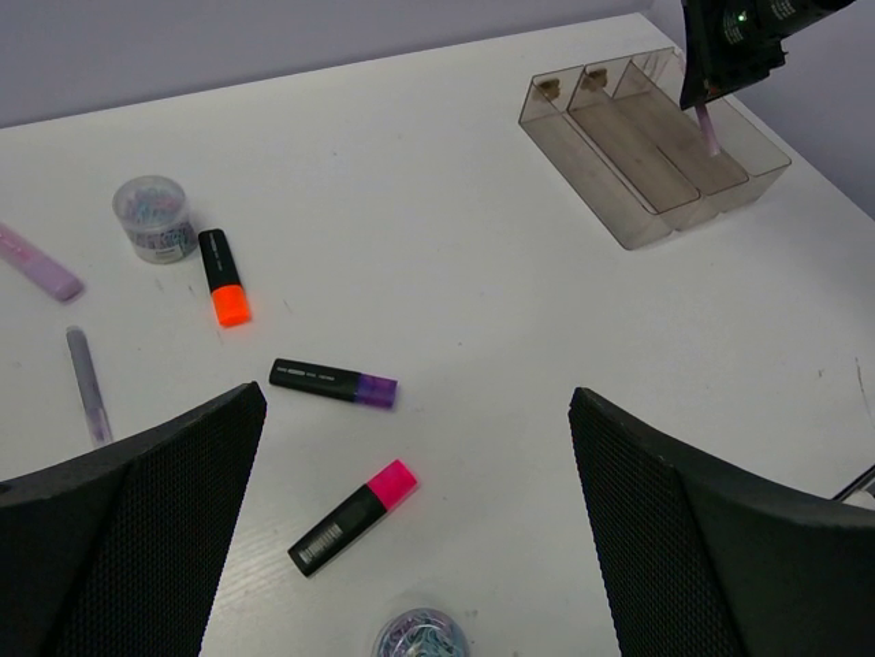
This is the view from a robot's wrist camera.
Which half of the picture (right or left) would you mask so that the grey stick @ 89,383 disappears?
left

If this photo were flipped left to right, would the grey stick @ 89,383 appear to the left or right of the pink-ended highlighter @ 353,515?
right

